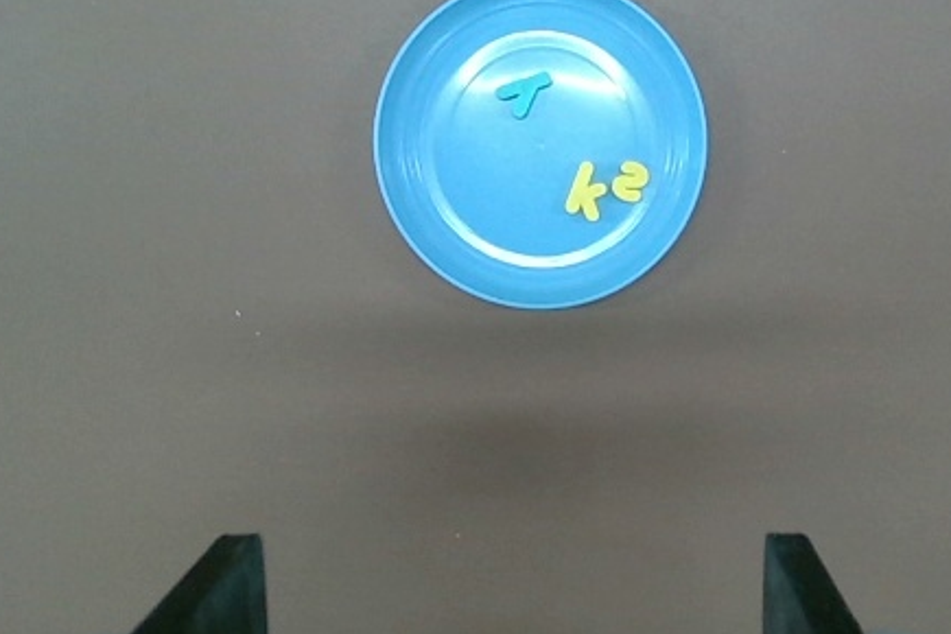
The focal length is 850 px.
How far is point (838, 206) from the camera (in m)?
0.531
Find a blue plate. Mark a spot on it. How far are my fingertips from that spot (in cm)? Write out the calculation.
Where the fingertips would meet: at (517, 552), depth: about 16.4 cm
Blue plate: at (543, 145), depth: about 52.1 cm
Ahead = object depth - fingertip depth = 52.1 - 16.4 = 35.7 cm
Right of the fingertips: about -0.7 cm
Down from the fingertips: about -11.6 cm
Total distance = sqrt(ahead^2 + right^2 + down^2) = sqrt(35.7^2 + (-0.7)^2 + (-11.6)^2) = 37.5 cm
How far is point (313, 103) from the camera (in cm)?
52.4
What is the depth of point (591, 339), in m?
0.540
